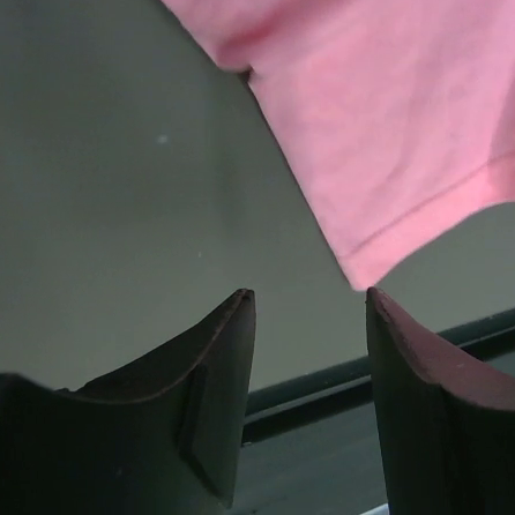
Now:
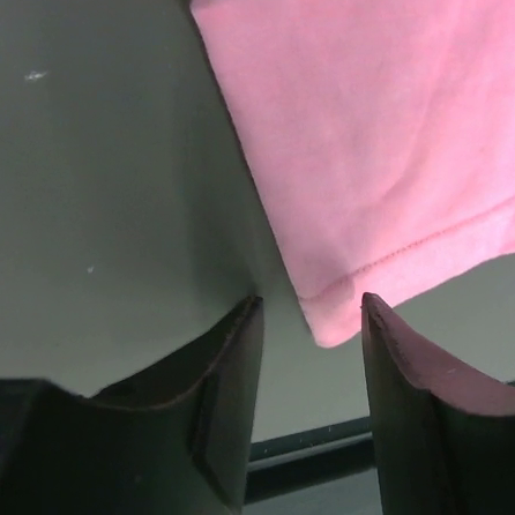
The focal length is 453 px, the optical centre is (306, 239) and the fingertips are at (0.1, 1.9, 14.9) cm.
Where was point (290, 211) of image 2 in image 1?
[323, 198]
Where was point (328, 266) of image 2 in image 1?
[354, 232]
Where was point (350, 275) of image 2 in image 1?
[371, 237]
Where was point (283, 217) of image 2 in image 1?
[319, 203]
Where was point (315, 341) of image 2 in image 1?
[352, 287]
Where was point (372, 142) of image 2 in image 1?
[373, 144]
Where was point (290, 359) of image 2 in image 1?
[334, 303]
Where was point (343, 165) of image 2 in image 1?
[355, 162]
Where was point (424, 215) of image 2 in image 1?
[418, 187]
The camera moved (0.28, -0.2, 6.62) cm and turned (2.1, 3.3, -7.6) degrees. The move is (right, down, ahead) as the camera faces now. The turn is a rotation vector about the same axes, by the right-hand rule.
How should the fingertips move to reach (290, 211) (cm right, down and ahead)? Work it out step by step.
In image 1: (323, 198)
Lens distortion: small
With the camera's turn undone = (323, 198) rotated by (-2.1, -3.3, 7.6) degrees = (301, 216)
Shift in x = 301 - 290 = 11 px
Pixels from centre = 301 - 306 = -5 px
Depth = (focal length × move right - pixels from centre × move ahead) / shift = (453 × 0.28 - (-5) × 6.62) / 11 = (126.84 - (-33.1)) / 11 = 159.94 / 11 = 14.5 cm
Right of the camera = (x - centre x) × depth / focal length = (290 - 306) × 14.5 / 453 = -0.5 cm
Down from the camera = (y - centre y) × depth / focal length = (211 - 239) × 14.5 / 453 = -0.9 cm
Offset = (right, down, depth) - fingertips = (-0.5, -0.9, 14.5) - (0.1, 1.9, 14.9) = (-0.6, -2.8, -0.4) cm
Is that point where the fingertips would close? no
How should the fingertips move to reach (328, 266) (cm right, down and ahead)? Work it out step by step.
In image 1: (354, 232)
Lens distortion: small, but there's too little parallax to triangulate reliably
Depth by eye ≈ 15.4 cm
Right of the camera = (x - centre x) × depth / focal length = (328 - 306) × 15.4 / 453 = 0.7 cm
Down from the camera = (y - centre y) × depth / focal length = (266 - 239) × 15.4 / 453 = 0.9 cm
Offset = (right, down, depth) - fingertips = (0.7, 0.9, 15.4) - (0.1, 1.9, 14.9) = (0.6, -1.0, 0.5) cm
Is that point where the fingertips would close? maybe
